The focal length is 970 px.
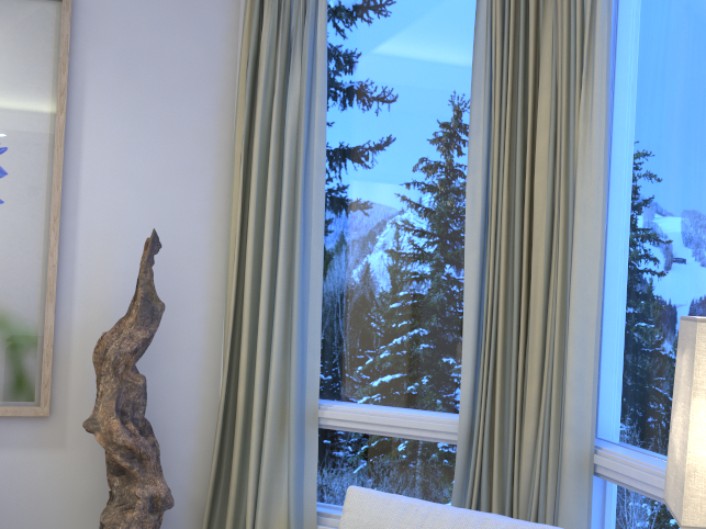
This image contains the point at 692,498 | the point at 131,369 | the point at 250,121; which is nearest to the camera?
the point at 692,498

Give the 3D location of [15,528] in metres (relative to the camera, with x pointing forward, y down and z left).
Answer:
(3.40, 0.90, 1.15)

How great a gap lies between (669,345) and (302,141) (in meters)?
1.48

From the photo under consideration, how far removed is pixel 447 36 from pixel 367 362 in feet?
3.75

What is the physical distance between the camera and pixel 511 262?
9.93 feet

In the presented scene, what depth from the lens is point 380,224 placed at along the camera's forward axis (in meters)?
3.37

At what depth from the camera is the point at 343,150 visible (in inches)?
136

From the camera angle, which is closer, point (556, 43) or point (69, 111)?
point (556, 43)

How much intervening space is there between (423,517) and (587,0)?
148 cm

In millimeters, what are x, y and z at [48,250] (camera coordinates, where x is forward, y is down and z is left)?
(3405, -46, 1034)

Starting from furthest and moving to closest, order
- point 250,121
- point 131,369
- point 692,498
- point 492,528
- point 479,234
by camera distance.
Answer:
1. point 250,121
2. point 131,369
3. point 479,234
4. point 492,528
5. point 692,498

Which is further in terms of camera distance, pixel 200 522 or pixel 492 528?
pixel 200 522

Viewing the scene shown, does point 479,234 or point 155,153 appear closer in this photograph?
point 479,234

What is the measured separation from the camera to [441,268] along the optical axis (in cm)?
324

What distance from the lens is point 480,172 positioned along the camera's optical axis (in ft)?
10.1

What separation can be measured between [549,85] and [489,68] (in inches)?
9.3

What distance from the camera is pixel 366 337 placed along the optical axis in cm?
337

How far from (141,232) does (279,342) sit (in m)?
0.64

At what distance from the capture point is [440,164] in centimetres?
326

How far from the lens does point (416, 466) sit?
319 cm

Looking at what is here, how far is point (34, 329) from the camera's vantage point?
341 centimetres

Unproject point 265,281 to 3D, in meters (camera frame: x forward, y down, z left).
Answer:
(3.38, 0.06, 0.30)

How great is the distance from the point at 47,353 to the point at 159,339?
37 cm
